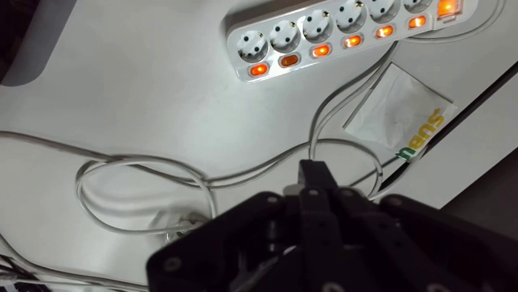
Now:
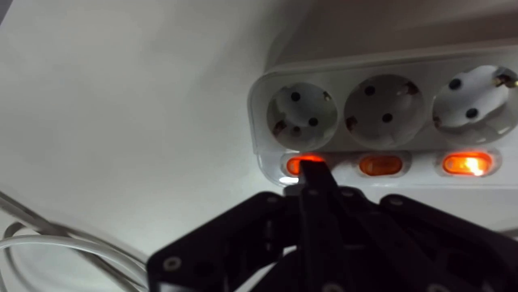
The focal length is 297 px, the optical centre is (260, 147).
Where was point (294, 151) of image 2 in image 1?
[252, 64]
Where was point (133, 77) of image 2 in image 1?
[153, 48]
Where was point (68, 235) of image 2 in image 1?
[124, 159]
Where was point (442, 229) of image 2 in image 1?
on the gripper
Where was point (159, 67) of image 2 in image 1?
[168, 39]
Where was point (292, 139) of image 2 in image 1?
[249, 59]
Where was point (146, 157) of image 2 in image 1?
[168, 93]
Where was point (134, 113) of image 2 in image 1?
[157, 69]
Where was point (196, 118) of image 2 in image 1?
[194, 63]
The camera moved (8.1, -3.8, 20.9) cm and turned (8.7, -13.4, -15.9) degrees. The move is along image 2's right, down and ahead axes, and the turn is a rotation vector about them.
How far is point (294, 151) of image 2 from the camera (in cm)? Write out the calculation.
In image 1: (252, 64)
Lens distortion: small
Corrected for the turn = (252, 64) rotated by (-8.7, 13.4, 15.9) degrees = (338, 120)
Disparity in x = 338 - 294 = 44 px
Pixels from centre = 338 - 260 = 78 px
Depth = (focal length * move right - pixels from centre * move ahead) / disparity = (297 * 8.1 - 78 * 20.9) / 44 = (2405.7 - 1630.2) / 44 = 775.5 / 44 = 17.6 cm
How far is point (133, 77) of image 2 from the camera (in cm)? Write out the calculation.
In image 1: (153, 48)
Lens distortion: small
Corrected for the turn = (153, 48) rotated by (-8.7, 13.4, 15.9) degrees = (251, 85)
Disparity in x = 251 - 133 = 118 px
Pixels from centre = 251 - 260 = -9 px
Depth = (focal length * move right - pixels from centre * move ahead) / disparity = (297 * 8.1 - (-9) * 20.9) / 118 = (2405.7 - (-188.1)) / 118 = 2593.8 / 118 = 22.0 cm
